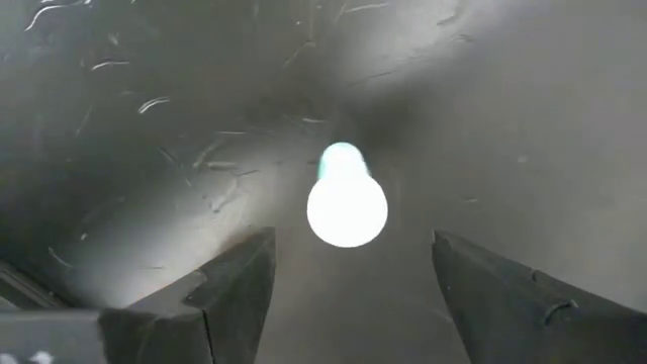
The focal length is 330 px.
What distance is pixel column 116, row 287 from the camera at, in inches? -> 7.1 in from the camera.
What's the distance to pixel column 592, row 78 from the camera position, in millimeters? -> It's about 150 mm away.
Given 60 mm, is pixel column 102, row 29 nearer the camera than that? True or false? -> False
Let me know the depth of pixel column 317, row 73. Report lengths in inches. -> Maybe 5.8 in.
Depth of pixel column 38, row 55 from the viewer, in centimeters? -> That's 14.1 cm.
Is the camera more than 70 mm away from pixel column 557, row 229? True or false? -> True
